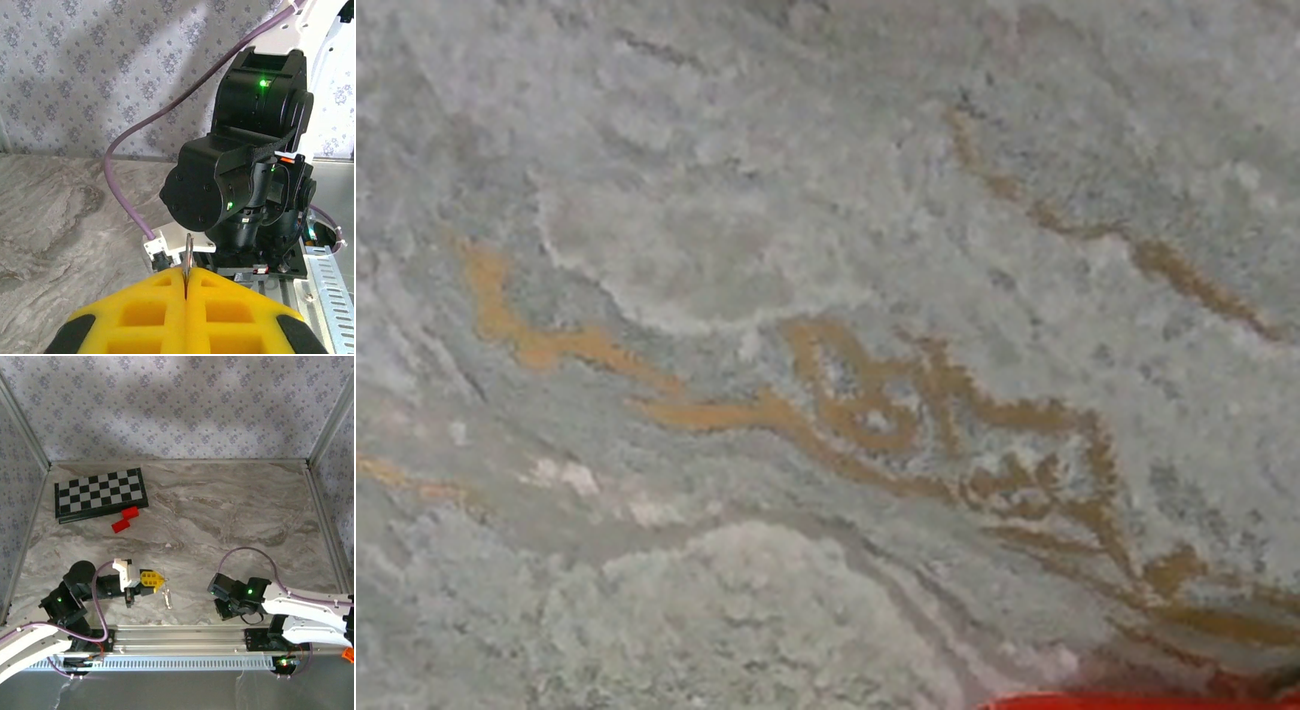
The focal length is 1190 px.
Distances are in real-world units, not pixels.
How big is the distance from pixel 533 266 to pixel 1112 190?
1.76 inches

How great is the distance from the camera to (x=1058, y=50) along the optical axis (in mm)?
85

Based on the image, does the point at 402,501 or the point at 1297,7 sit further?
the point at 402,501

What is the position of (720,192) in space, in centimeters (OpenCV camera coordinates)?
(-0.8, -1.2, 9.2)

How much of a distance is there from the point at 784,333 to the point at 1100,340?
0.079 ft

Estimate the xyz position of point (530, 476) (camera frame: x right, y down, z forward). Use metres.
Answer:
(-0.024, 0.010, 0.099)

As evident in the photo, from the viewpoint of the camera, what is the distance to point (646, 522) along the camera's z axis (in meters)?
0.10

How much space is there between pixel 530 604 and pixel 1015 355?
4.6 centimetres

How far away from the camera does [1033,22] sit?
0.09 m

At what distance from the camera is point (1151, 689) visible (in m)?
0.09

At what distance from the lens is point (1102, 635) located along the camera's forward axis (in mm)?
90

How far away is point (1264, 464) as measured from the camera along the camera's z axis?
0.281ft

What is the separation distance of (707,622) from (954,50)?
0.159 ft

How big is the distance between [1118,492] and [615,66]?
0.161 feet

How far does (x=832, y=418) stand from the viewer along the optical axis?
0.304ft

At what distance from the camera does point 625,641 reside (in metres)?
0.10

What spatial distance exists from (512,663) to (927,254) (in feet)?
0.16

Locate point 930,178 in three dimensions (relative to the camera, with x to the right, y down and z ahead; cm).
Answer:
(0.8, -1.3, 8.9)

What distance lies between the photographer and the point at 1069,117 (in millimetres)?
86
